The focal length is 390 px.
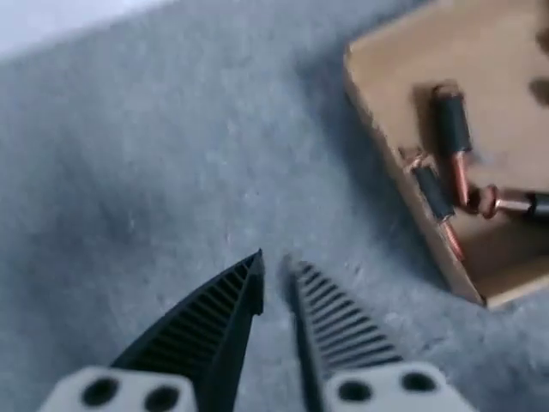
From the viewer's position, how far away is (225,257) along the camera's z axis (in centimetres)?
25.4

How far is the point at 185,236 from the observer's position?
0.261 m

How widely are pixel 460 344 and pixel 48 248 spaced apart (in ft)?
0.908

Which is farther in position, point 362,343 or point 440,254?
point 440,254

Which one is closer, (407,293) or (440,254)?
(440,254)

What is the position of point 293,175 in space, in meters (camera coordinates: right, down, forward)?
(0.013, -0.020, 0.257)

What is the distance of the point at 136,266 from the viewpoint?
0.263 m

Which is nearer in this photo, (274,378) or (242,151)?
(274,378)

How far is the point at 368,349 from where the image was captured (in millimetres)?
87

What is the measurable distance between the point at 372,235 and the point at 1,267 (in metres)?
0.262

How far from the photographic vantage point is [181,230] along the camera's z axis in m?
0.262

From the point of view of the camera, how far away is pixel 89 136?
0.933 feet

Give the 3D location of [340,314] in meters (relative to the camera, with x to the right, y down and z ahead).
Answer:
(0.017, 0.028, 0.099)

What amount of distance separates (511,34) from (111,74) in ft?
0.912

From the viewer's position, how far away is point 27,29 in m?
0.293

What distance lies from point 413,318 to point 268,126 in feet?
0.501

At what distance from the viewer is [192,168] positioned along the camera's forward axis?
0.268 metres
